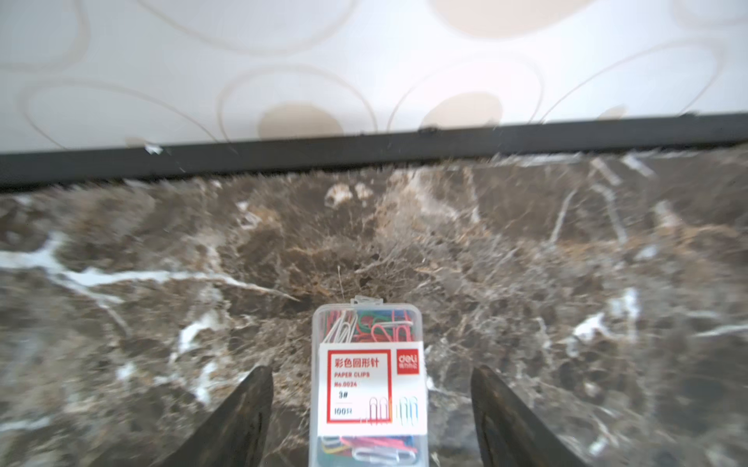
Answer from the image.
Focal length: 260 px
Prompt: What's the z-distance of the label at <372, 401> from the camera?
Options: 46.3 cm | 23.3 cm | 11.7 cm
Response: 11.7 cm

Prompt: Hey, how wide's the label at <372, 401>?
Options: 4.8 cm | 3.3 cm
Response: 4.8 cm

